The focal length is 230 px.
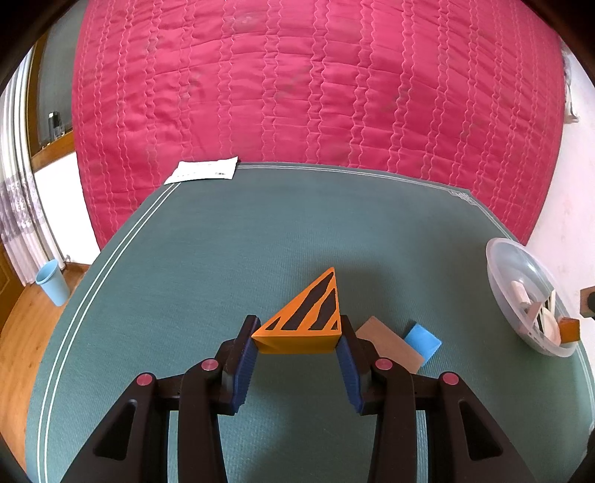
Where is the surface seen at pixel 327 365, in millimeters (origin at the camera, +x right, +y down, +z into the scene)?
(21, 79, 160)

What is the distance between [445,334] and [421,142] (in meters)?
0.480

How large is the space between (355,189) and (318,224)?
0.152 metres

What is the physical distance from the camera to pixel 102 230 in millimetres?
563

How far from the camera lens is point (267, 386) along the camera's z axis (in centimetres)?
14.4

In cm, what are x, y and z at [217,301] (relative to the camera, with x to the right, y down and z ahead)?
(-7.4, 3.7, 19.7)

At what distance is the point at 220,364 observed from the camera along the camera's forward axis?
3.11 inches

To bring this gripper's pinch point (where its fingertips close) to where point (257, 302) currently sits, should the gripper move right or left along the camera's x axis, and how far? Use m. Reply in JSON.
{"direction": "left", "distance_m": 0.037}

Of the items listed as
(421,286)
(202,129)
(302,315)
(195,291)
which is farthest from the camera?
(202,129)

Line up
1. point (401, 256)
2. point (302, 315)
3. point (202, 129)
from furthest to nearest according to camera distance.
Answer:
1. point (202, 129)
2. point (401, 256)
3. point (302, 315)

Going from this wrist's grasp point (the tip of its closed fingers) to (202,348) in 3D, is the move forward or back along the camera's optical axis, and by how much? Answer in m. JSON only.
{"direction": "forward", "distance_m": 0.030}

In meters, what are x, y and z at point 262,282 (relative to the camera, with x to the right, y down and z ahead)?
(-0.035, 0.021, 0.219)

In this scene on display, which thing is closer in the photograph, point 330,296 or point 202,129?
point 330,296

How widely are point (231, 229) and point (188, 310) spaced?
0.423ft

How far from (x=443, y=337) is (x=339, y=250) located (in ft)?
0.496

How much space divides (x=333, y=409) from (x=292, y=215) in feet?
0.811

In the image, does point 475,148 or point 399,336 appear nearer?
point 399,336

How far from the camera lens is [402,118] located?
1.374 ft

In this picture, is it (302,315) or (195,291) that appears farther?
(195,291)

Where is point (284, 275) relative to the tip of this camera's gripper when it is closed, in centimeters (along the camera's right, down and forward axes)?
(-1.4, -2.0, 9.8)

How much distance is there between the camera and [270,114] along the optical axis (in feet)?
1.389

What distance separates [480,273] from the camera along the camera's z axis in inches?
9.90

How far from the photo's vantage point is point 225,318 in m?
0.185

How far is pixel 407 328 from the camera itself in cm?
18.7

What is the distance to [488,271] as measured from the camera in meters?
0.230

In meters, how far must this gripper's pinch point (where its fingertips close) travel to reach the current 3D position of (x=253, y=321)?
0.032

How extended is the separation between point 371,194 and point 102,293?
43.9 cm
